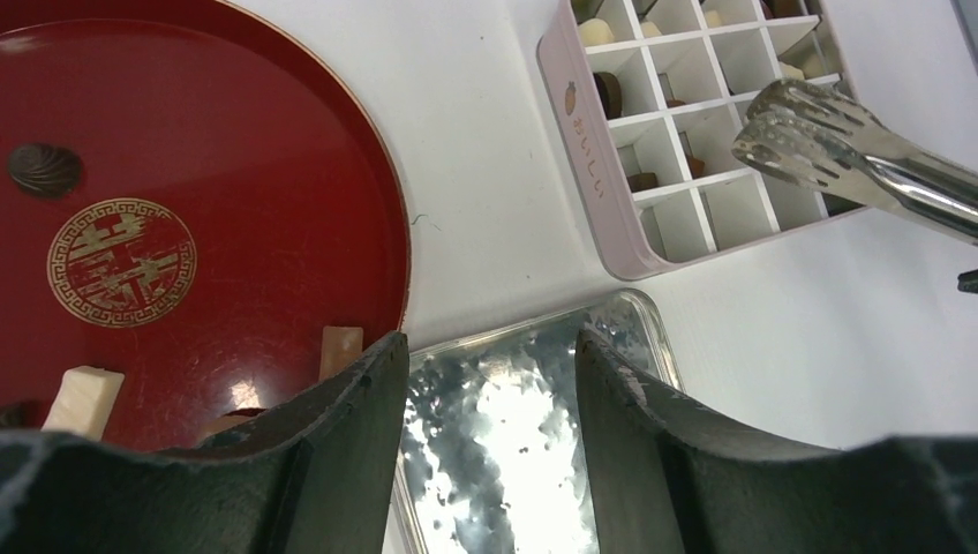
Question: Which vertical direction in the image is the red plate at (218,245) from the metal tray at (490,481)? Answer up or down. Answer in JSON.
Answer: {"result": "up"}

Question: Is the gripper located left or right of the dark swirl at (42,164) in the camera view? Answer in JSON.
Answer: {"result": "right"}

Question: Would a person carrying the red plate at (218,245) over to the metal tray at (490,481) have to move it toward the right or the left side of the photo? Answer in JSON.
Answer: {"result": "right"}

